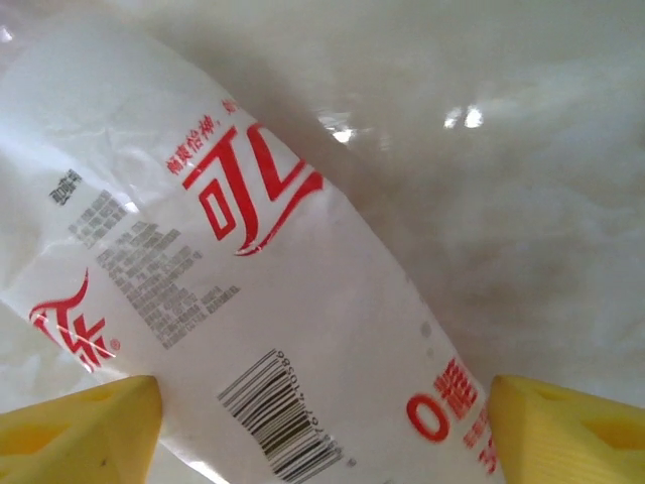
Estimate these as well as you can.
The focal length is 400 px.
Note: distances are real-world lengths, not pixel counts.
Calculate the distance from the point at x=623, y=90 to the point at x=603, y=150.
13 mm.
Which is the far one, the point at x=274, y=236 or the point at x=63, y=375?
The point at x=63, y=375.
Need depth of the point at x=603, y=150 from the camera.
93 mm.
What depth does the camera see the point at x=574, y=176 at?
96 mm.
